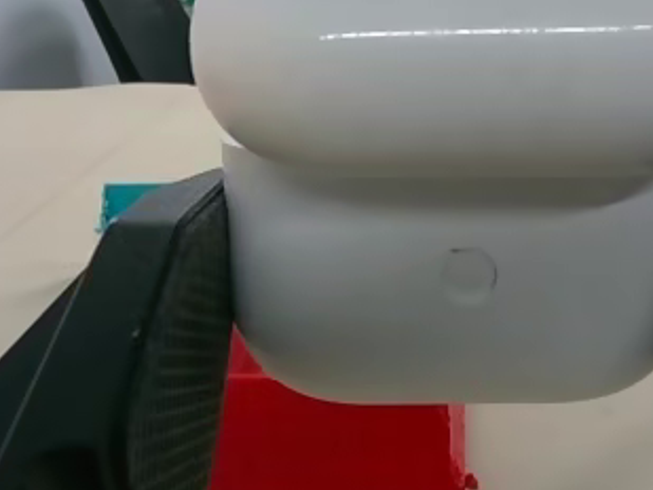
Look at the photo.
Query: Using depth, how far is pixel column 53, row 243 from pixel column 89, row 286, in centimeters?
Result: about 35.1 cm
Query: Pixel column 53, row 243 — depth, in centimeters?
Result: about 40.8 cm
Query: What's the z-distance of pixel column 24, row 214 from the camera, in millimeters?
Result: about 447 mm
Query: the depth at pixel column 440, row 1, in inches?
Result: about 2.9 in
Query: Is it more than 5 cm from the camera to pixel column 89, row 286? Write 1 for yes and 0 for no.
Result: 1
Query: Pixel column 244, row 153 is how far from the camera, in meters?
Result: about 0.087 m
